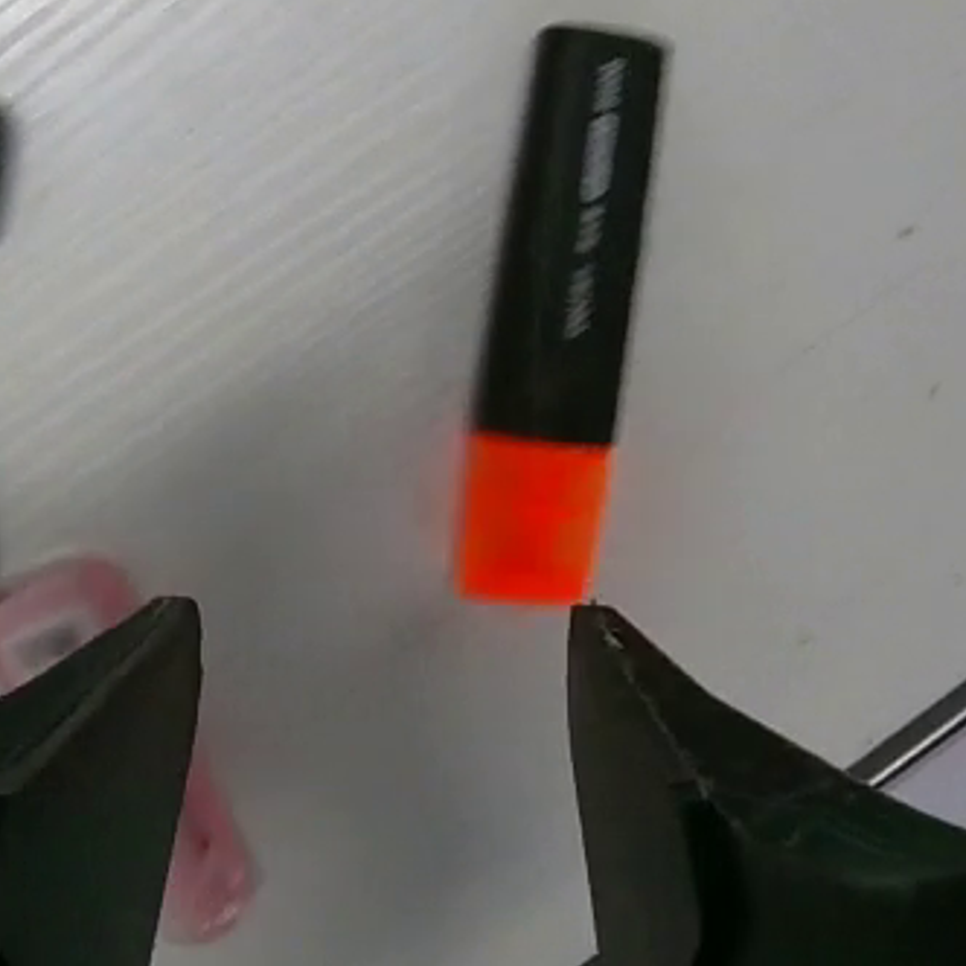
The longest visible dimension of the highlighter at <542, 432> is 0.102 m.
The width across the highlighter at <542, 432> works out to 0.025 m.
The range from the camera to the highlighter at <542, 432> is 0.209 m.
